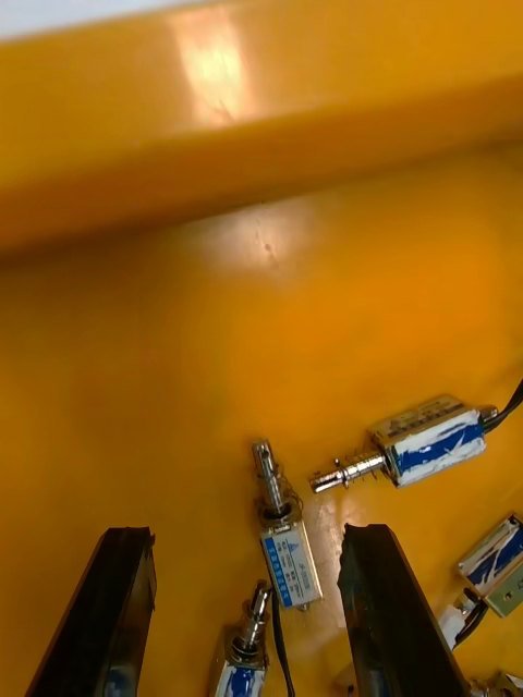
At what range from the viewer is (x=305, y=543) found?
12.4 centimetres

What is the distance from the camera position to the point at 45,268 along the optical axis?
11.3 cm

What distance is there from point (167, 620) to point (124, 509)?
44 millimetres

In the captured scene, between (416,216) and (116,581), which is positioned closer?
(116,581)

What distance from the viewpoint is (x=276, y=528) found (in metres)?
0.12

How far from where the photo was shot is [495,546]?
0.15m

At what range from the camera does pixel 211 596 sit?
0.461ft

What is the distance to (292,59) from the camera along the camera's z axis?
2.05 inches

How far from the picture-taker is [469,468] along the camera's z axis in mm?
146

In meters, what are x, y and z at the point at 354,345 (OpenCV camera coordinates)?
(0.032, 0.002, 0.131)

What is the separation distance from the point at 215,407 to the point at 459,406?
7.3 centimetres

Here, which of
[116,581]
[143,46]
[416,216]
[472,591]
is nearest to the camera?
[143,46]

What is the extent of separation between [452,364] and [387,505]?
52 mm

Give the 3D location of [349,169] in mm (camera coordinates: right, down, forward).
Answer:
(24, -41, 103)

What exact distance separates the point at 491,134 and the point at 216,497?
0.12 meters

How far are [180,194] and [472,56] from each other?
51 millimetres

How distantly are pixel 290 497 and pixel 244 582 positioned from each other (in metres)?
0.04

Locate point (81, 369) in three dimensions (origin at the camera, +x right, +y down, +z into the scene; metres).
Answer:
(-0.048, 0.009, 0.120)

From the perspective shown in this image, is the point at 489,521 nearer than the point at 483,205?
No

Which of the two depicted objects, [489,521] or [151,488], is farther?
[489,521]

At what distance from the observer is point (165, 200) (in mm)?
85

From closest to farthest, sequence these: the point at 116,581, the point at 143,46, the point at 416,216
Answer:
the point at 143,46 → the point at 116,581 → the point at 416,216

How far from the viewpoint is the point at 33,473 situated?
0.12m
